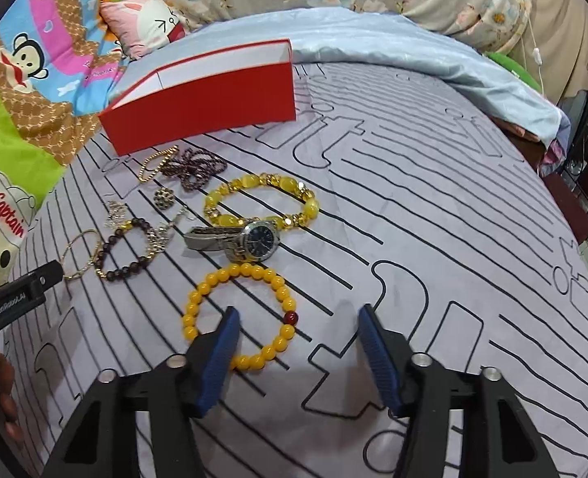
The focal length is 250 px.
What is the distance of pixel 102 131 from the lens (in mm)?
327

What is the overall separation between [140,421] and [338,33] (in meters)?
0.758

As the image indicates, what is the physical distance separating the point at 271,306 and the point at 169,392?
82 millimetres

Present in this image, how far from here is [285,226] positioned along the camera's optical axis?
0.164 m

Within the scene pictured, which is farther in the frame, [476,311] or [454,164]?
[454,164]

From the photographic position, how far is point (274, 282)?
14.0 centimetres

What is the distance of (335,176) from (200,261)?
0.117m

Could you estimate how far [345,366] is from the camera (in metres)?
0.112

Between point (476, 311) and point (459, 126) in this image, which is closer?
point (476, 311)

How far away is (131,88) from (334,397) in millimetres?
415

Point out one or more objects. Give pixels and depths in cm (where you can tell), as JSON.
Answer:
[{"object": "dark bead bracelet", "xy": [129, 250]}, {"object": "orange bead bracelet", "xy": [239, 315]}, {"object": "open red box", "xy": [204, 105], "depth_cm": 22.0}, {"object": "gold bangle", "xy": [80, 254]}, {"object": "yellow stone bracelet", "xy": [262, 199]}, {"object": "watch", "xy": [237, 238], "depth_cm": 14.7}]

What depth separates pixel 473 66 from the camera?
1.292 feet

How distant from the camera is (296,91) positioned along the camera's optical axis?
0.973ft

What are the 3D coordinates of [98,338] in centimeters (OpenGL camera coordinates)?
(-13.5, -6.6, -12.5)

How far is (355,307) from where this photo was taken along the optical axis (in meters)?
0.131

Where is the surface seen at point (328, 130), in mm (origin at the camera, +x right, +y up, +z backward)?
(33, 106, -231)

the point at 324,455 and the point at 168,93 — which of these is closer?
the point at 324,455

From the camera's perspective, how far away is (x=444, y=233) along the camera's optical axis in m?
0.152
